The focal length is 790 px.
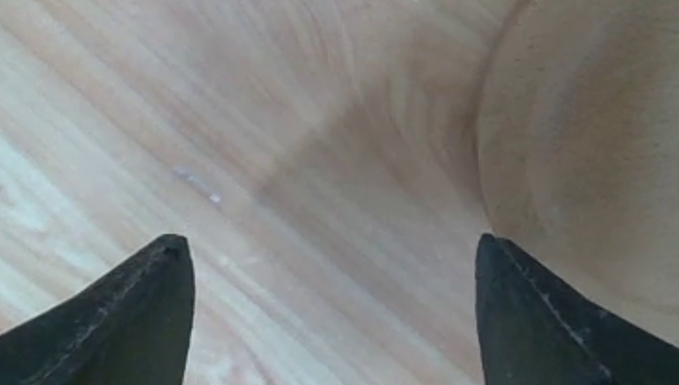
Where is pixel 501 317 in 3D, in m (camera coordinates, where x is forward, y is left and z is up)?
(0.123, -0.025, -0.019)

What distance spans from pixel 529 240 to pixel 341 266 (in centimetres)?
4.1

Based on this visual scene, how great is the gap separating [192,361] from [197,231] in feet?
0.121

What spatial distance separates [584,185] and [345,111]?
49 mm

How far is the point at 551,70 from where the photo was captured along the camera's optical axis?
0.146m

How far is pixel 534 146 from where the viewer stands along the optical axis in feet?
0.503

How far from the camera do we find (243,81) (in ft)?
0.530

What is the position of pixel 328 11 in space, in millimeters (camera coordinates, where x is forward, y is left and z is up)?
(152, 2, 35)

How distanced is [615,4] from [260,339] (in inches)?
4.27

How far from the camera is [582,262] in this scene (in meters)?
0.162

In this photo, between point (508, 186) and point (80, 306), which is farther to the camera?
point (508, 186)

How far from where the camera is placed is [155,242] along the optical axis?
0.461ft

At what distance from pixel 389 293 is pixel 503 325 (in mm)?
57

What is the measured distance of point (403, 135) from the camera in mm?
159

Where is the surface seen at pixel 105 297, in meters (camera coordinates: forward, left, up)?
(0.111, 0.033, -0.015)

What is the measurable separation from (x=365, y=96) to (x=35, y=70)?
0.073 meters

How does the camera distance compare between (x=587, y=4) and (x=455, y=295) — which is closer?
(x=587, y=4)

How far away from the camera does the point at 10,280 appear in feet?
0.651

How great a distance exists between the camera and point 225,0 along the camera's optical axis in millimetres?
155

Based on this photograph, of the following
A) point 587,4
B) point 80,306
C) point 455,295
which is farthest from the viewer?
point 455,295

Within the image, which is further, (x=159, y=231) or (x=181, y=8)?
(x=159, y=231)

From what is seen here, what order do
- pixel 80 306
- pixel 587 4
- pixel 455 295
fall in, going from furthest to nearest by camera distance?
pixel 455 295 → pixel 587 4 → pixel 80 306

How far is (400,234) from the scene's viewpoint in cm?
16.9
